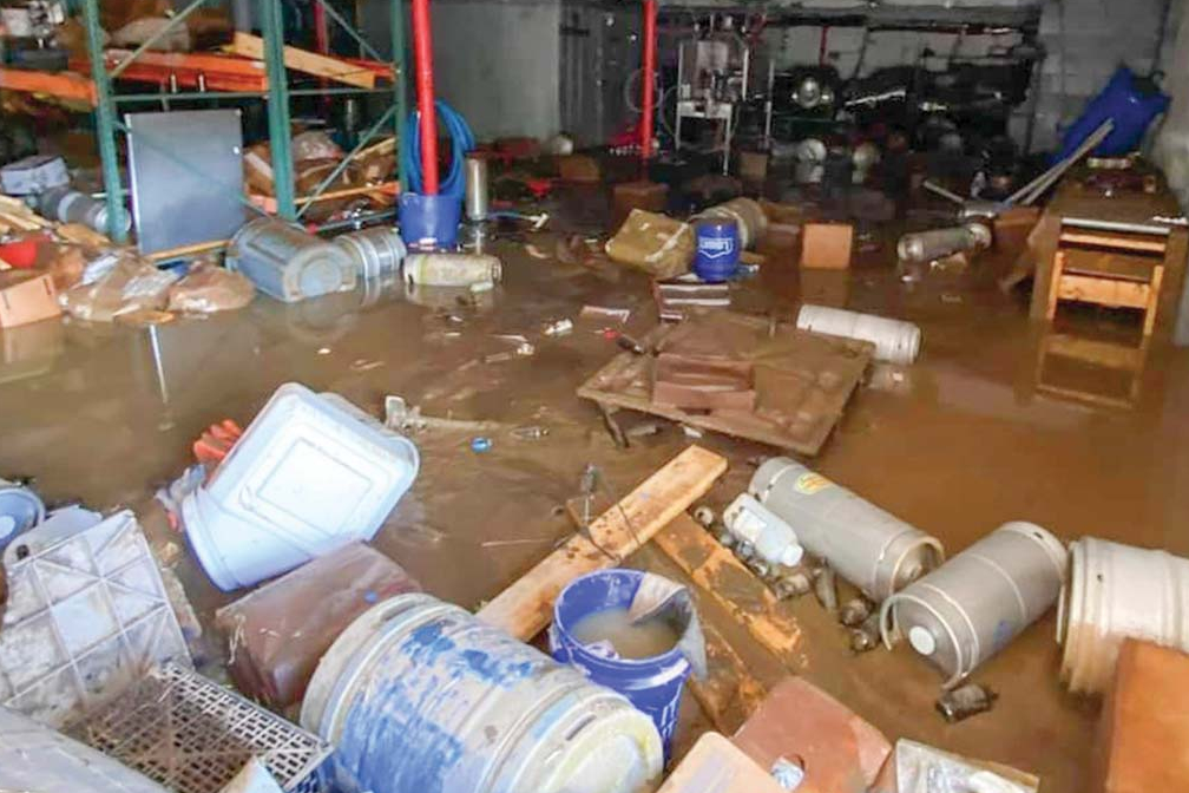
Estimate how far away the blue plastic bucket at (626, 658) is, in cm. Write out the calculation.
Opposite edges: (554, 602), (679, 716)
Actual size ≈ 34.3 cm
Apparent size = √((679 - 554)² + (716 - 602)²) = 169 px
Focal length ≈ 850 px
Depth = focal length × actual size / apparent size = 850 × 34.3 / 169 = 172.5 cm
